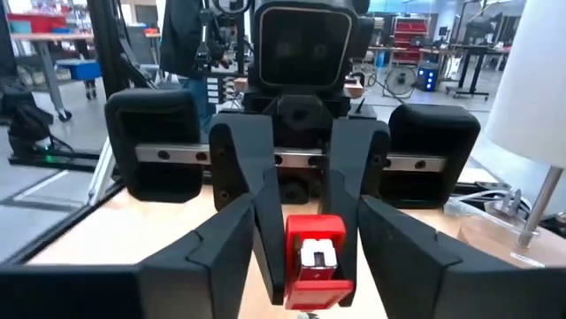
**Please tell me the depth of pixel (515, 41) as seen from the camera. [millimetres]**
Around 311 mm.

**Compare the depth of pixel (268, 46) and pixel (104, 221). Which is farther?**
That would be pixel (104, 221).

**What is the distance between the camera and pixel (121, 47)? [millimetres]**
488 mm from the camera.

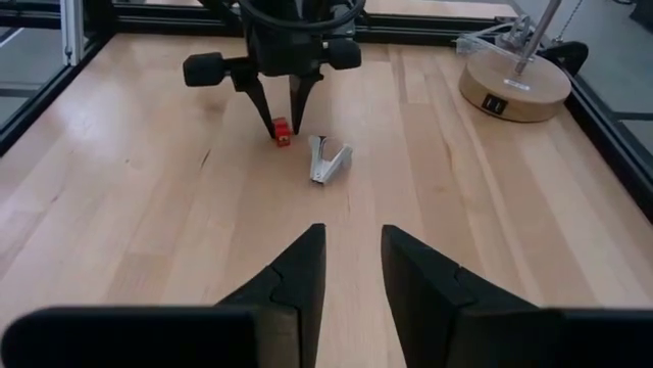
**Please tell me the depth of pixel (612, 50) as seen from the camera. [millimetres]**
Around 2333 mm.

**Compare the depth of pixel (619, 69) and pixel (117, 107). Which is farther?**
That would be pixel (619, 69).

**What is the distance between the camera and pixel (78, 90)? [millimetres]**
457 mm from the camera.

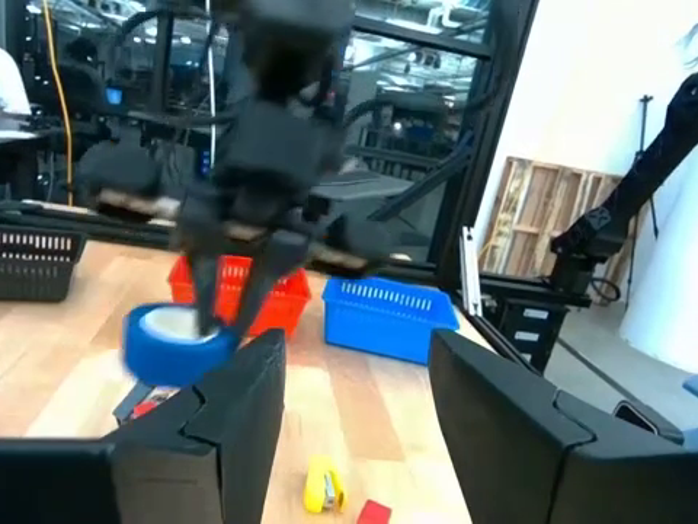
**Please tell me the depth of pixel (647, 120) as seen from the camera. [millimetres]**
Around 3105 mm.

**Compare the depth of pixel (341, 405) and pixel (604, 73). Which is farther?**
That would be pixel (604, 73).

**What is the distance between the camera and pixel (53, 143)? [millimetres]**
1967 mm from the camera.

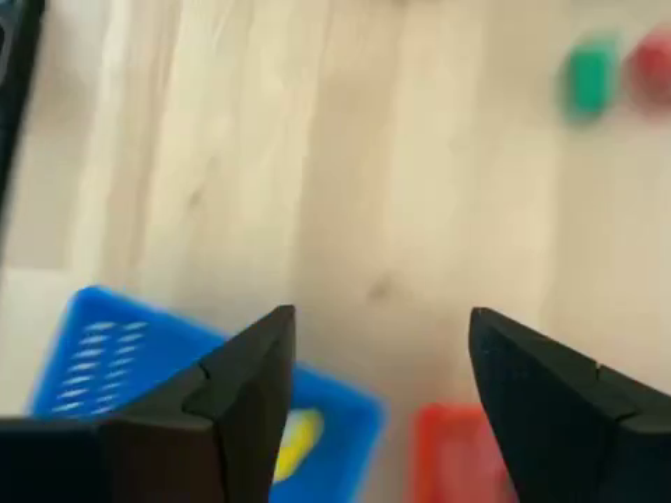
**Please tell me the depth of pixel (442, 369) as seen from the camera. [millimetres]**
Around 246 mm.

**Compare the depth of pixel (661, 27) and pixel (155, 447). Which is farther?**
That would be pixel (661, 27).

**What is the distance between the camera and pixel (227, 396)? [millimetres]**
64 mm from the camera.

